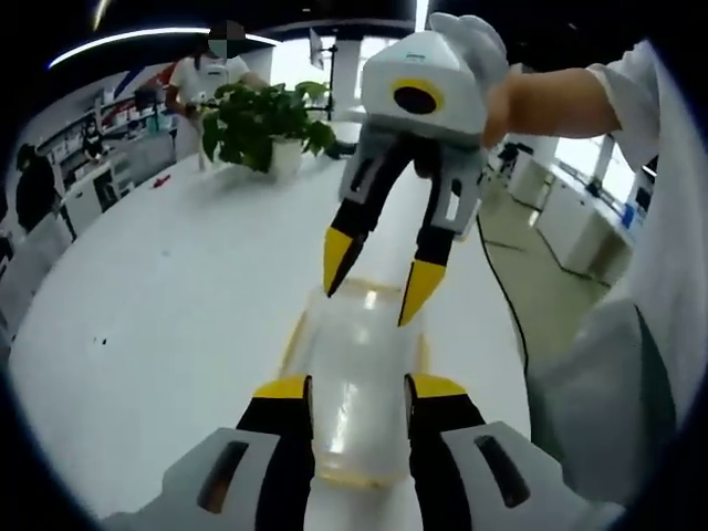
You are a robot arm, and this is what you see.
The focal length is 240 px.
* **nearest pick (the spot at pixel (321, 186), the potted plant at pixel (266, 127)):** the potted plant at pixel (266, 127)
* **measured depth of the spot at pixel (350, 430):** 18.4 centimeters
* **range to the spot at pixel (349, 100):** 362.1 centimeters
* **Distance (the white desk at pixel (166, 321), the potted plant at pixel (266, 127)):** 45.6 centimeters
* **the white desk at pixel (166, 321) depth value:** 23.6 centimeters
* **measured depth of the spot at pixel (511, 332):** 28.3 centimeters
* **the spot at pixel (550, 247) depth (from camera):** 209.6 centimeters
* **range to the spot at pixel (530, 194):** 271.6 centimeters
